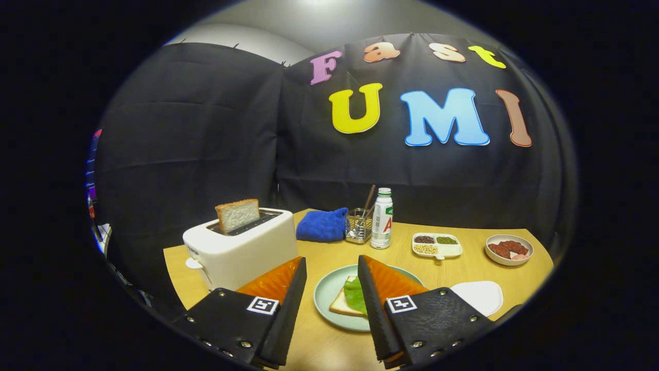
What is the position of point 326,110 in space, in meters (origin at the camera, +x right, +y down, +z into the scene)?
(-0.048, -0.517, 0.830)

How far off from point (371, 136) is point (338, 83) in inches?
17.62

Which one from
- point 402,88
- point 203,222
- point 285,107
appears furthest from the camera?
point 285,107

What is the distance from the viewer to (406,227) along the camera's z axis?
61.6 cm

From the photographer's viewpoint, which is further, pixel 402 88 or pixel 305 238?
pixel 402 88

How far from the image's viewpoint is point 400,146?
0.644 meters

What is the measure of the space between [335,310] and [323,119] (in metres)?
0.929

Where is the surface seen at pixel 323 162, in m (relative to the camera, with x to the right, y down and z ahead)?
(-0.061, -0.178, 0.866)

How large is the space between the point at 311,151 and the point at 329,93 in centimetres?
40.9

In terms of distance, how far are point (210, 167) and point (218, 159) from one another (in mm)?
68

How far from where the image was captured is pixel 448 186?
0.553 m

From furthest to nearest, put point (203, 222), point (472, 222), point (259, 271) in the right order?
point (203, 222) → point (472, 222) → point (259, 271)

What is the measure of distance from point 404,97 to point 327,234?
71.6 cm

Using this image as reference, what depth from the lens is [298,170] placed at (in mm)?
962

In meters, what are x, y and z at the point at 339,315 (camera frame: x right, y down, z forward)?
(0.008, 0.228, 0.201)

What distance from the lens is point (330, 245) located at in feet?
1.650

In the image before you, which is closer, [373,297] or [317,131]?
[373,297]

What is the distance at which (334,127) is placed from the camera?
0.812 meters

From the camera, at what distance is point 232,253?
173 mm

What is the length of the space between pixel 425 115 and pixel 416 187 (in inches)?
13.98

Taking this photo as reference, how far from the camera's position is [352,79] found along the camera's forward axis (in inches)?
28.25

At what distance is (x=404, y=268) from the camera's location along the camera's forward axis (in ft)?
1.167

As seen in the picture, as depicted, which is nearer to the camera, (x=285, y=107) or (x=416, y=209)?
(x=416, y=209)
